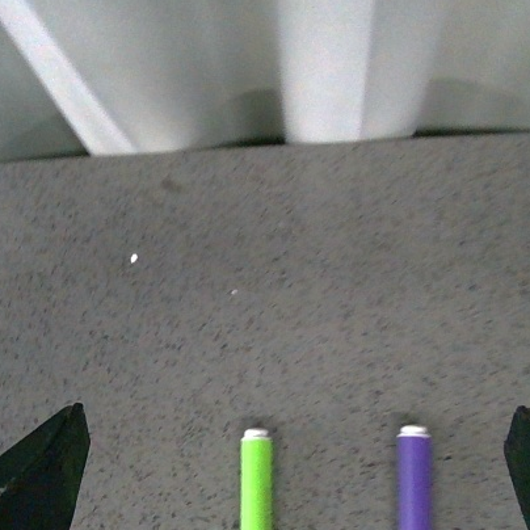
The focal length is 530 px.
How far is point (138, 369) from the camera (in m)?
0.30
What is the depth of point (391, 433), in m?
0.27
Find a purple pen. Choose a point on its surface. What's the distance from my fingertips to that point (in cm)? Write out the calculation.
Where the fingertips would meet: pixel (289, 427), depth ≈ 10.2 cm
Purple pen: pixel (415, 521), depth ≈ 24.6 cm
Forward = object depth − fingertip depth = 24.6 − 10.2 = 14.4 cm
Right of the fingertips ≈ 7.2 cm
Down from the fingertips ≈ 7.5 cm
Distance = √(forward² + right² + down²) = √(14.4² + 7.2² + 7.5²) = 17.8 cm
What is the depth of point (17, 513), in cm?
7.4
